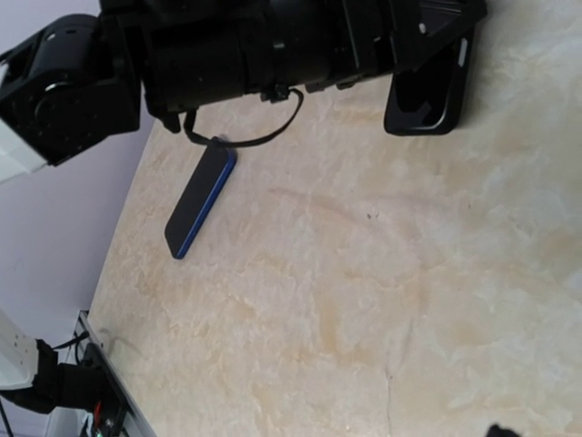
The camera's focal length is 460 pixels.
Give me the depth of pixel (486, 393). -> 232 millimetres
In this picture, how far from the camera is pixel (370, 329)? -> 307 millimetres
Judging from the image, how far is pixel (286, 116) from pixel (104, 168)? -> 445 millimetres
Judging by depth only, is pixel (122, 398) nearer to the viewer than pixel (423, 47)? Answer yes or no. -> no
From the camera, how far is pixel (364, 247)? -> 334 millimetres
